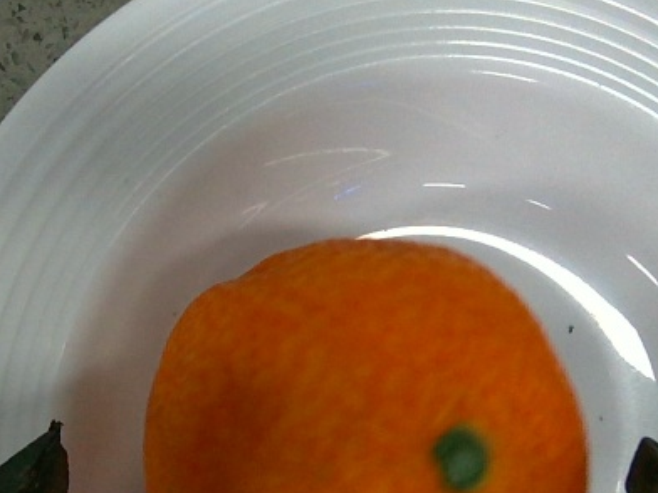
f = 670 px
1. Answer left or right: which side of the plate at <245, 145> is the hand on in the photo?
right
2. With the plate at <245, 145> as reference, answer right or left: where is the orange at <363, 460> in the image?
right
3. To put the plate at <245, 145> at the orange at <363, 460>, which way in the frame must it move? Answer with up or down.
down
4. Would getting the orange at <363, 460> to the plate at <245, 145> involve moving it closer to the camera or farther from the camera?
farther
